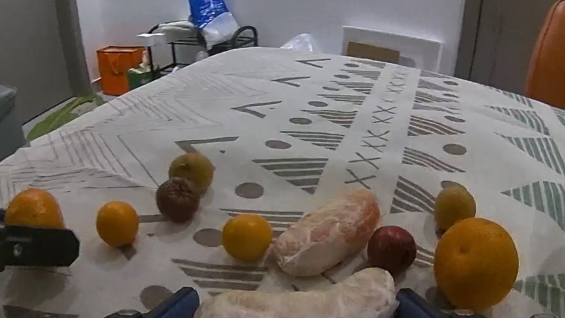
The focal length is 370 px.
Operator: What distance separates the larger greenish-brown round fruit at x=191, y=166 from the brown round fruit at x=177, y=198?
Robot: 1.1 in
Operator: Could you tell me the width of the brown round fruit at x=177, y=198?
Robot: 1.0 in
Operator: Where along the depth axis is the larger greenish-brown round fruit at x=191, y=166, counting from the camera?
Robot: 8.6 in
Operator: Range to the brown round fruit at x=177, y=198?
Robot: 7.9 in
